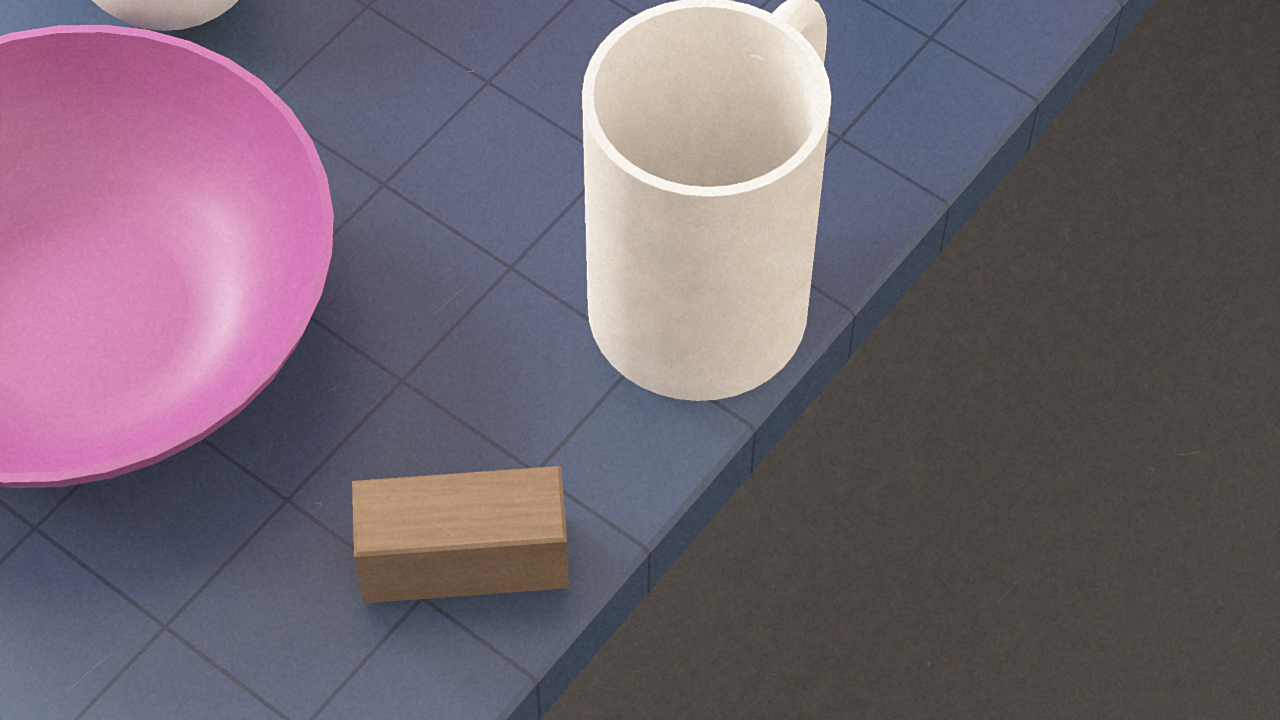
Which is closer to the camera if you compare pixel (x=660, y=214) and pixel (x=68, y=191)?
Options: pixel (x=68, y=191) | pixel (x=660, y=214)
pixel (x=660, y=214)
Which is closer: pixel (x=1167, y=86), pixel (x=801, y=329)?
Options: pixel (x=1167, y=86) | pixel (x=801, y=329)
pixel (x=801, y=329)
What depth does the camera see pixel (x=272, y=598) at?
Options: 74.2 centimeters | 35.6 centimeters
74.2 centimeters
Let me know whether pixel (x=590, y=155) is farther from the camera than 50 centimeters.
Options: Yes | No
Yes
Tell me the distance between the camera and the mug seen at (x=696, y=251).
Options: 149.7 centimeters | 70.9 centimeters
70.9 centimeters
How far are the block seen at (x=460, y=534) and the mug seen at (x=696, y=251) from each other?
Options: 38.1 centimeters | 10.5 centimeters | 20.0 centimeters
10.5 centimeters
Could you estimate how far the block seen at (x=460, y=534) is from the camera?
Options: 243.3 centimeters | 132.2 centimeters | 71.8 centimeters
71.8 centimeters
